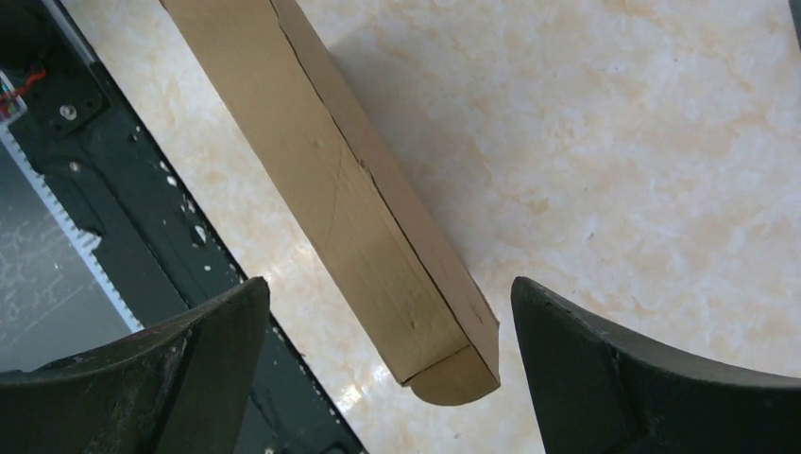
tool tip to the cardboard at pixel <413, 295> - 7.0 centimeters
